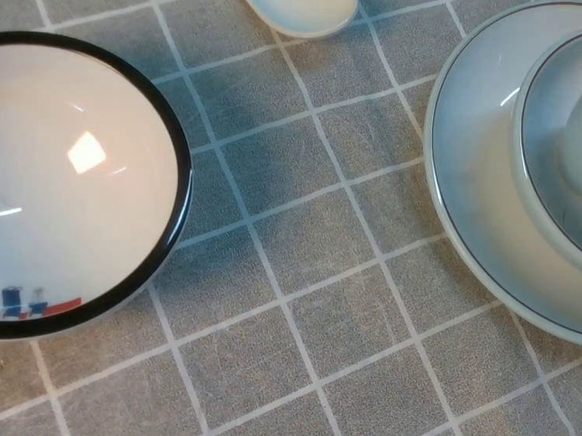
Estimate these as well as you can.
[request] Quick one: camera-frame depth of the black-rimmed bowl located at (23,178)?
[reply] Approximately 0.286 m.
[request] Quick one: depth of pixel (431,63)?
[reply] Approximately 0.353 m.
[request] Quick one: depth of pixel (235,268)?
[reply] Approximately 0.308 m.
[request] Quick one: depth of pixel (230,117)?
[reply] Approximately 0.328 m.
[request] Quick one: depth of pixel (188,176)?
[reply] Approximately 0.263 m.
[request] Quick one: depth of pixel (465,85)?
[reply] Approximately 0.335 m.
